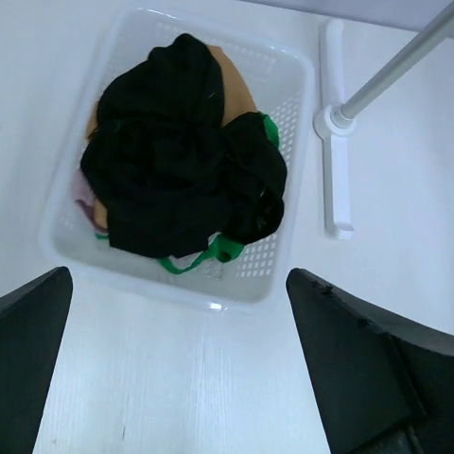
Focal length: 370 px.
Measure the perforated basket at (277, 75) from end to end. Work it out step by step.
Actual span ≈ 26.9 cm
Opposite edges: (70, 129), (298, 188)
Span in the image = √((298 − 70)² + (188 − 129)²) = 236 px
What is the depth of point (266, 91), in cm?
51.6
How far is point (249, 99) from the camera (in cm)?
41.4
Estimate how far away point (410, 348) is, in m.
0.07
